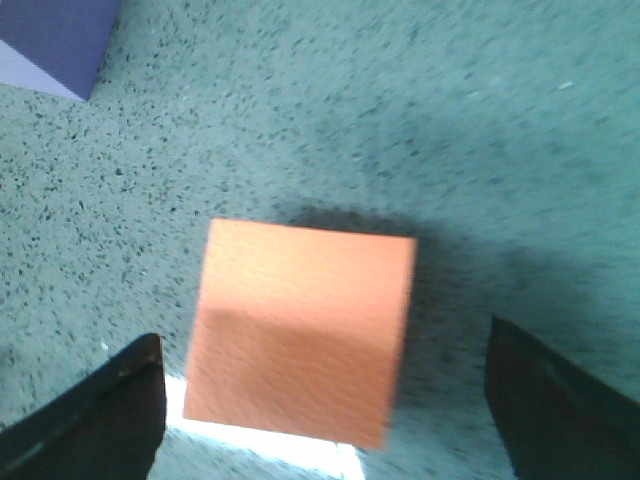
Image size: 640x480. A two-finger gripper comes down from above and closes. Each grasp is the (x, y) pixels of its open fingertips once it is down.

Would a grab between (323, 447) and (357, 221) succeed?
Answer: Yes

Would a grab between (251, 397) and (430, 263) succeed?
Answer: No

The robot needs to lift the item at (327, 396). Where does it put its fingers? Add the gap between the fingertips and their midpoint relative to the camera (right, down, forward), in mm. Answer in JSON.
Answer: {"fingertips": [[195, 309], [431, 343]], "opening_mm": 82, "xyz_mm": [-2, 33, 167]}

